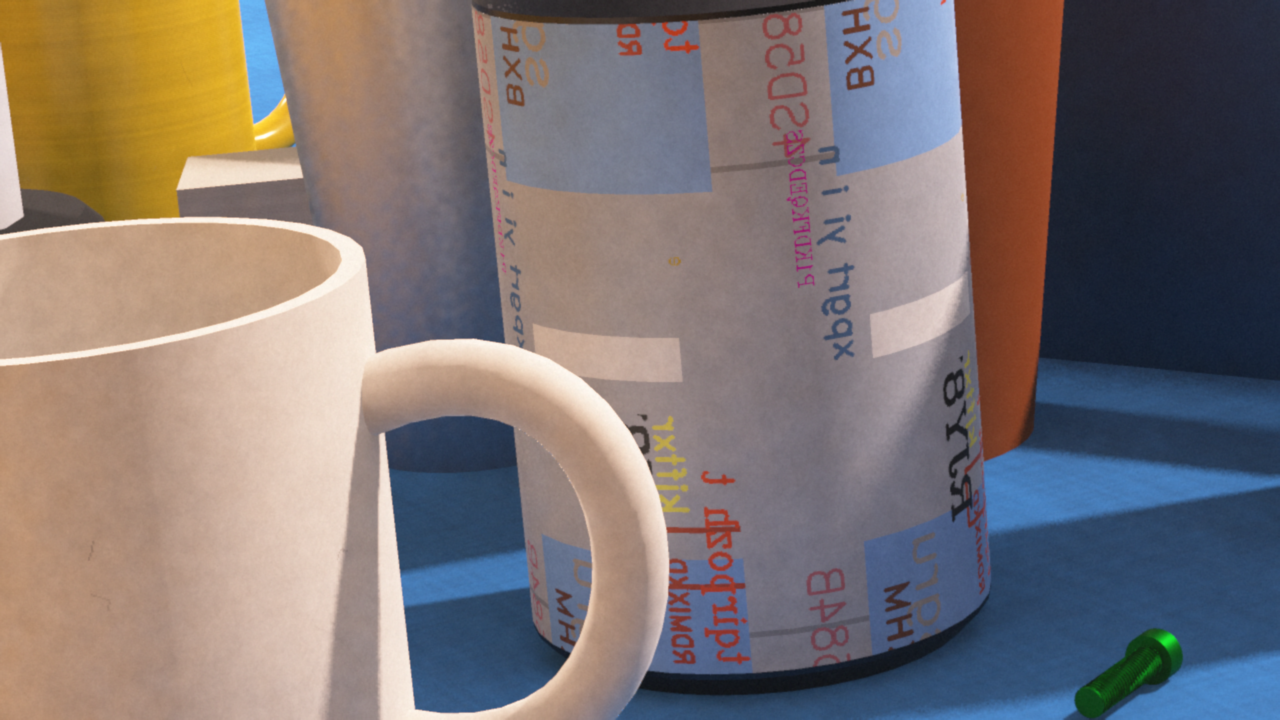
Along the viewing direction, how far away is the bolt at (1131, 672)? In mm, please. A rough figure will do. Leave out the unit. 520
Give me the range from the camera to point (1242, 107). In mm, please. A rough figure will do. Leave out the unit. 673
What depth does the camera see point (494, 468) at? In mm, please. A rough figure will do. Leave out the unit. 671
Looking at this photo, what's the depth of point (234, 660)? In mm, please. A rough figure will do. Leave out the unit. 437
Say the depth of point (324, 393). In mm, please. A rough figure will do. Leave out the unit. 443
300 mm: is point (401, 403) farther than that from the camera? yes
how far away is point (1006, 484) from the camera in this shot
In mm, please. A rough figure will do. Leave out the unit. 633
Work out how far point (204, 317) is from the camera's viewpoint. In mm, please. A rough figure will do. Leave out the unit. 495
